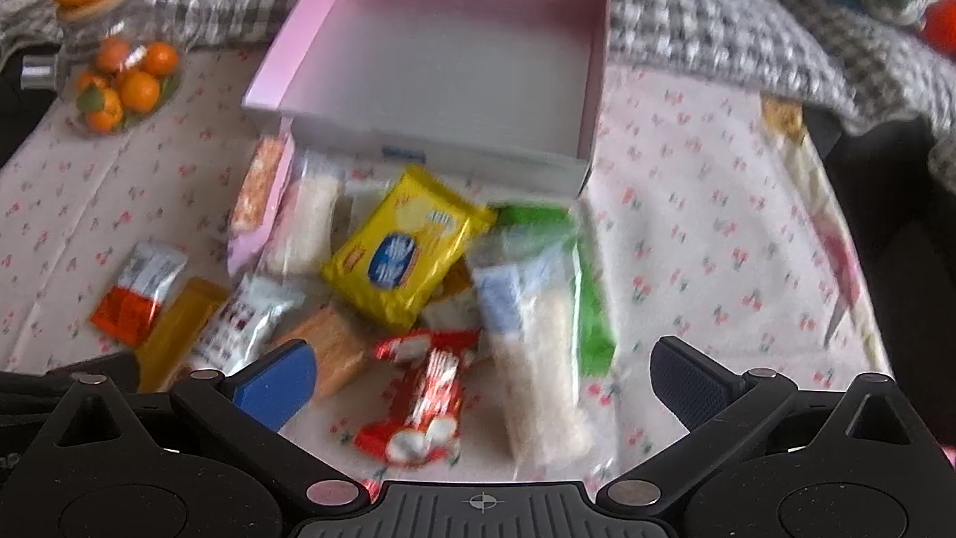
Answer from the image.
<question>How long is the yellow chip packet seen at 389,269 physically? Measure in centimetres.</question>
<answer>It measures roughly 8.7 cm.</answer>
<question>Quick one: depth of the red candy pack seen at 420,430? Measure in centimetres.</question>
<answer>It's about 22.5 cm away.</answer>
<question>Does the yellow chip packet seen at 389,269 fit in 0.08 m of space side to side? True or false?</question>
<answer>True.</answer>
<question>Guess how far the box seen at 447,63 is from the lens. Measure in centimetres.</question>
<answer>41.3 cm.</answer>
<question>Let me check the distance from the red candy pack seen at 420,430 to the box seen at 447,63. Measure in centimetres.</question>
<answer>Close to 29.4 cm.</answer>
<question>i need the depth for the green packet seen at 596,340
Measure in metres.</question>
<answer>The camera is 0.252 m from the green packet seen at 596,340.</answer>
